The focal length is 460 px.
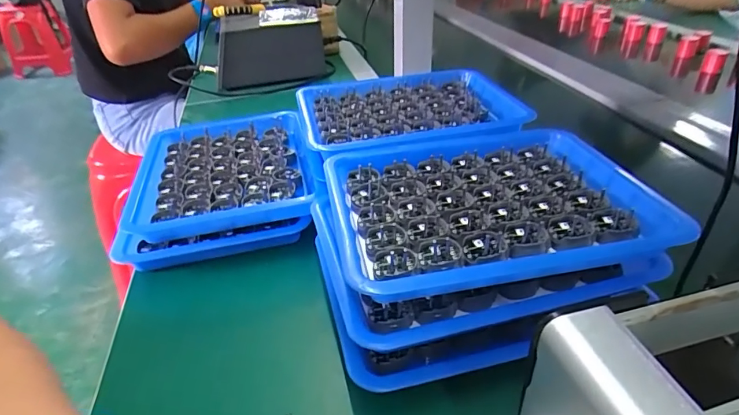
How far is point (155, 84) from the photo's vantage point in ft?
3.42

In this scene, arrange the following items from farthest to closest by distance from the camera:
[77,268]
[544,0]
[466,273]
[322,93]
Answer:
[77,268]
[544,0]
[322,93]
[466,273]

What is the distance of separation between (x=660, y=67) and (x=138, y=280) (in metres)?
1.02

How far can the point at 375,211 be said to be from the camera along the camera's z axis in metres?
0.33

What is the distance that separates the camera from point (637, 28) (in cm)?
95.4

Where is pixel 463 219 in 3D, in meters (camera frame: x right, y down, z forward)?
(0.065, 0.008, 0.315)

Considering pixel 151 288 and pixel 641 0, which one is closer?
pixel 151 288

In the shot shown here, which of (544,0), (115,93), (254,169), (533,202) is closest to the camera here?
(533,202)

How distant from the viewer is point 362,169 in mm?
374

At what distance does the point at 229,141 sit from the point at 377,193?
23.8cm

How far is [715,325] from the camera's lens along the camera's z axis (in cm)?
16.2

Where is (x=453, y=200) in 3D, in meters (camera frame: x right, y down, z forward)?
(0.061, -0.005, 0.335)

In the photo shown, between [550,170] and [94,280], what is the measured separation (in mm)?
1519

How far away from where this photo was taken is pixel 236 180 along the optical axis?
0.45 meters

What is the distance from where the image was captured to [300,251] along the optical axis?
1.379 ft

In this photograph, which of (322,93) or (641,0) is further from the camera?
(641,0)

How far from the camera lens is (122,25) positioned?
0.84m

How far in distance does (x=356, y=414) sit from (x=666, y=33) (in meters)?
0.99

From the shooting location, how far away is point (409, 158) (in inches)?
14.92

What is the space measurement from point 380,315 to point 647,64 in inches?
36.89

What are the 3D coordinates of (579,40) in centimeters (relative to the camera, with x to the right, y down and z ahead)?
(48.6, -38.8, 106.3)

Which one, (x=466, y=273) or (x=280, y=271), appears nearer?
(x=466, y=273)

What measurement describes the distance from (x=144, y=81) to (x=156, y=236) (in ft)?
2.65
